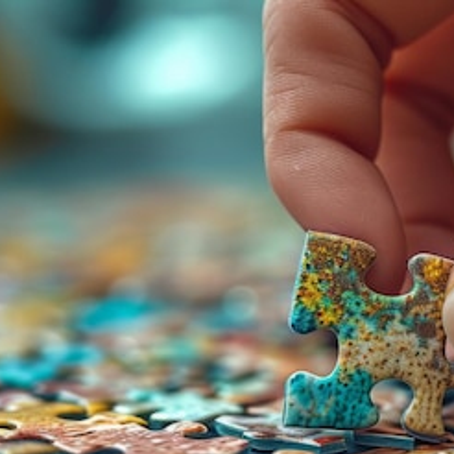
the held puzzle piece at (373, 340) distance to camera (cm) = 14.7
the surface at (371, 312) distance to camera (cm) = 14.7
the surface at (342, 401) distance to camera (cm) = 14.6
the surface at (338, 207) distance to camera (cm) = 15.5
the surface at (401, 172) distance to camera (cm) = 18.5
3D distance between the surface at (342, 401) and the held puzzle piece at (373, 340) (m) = 0.006
